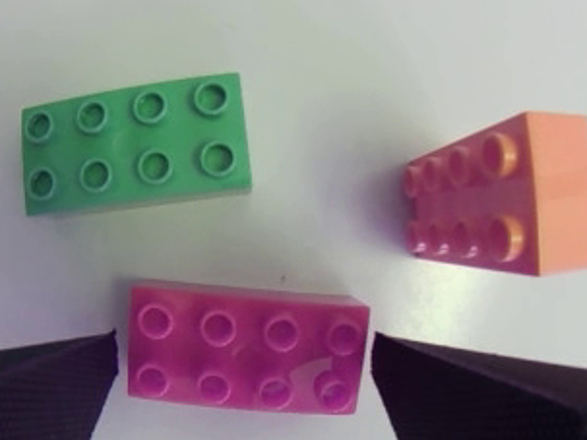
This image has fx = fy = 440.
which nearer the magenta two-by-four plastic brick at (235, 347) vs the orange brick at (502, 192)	orange brick
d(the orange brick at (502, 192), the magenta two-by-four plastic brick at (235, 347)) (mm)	73
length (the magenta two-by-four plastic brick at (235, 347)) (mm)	61
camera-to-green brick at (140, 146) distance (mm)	111
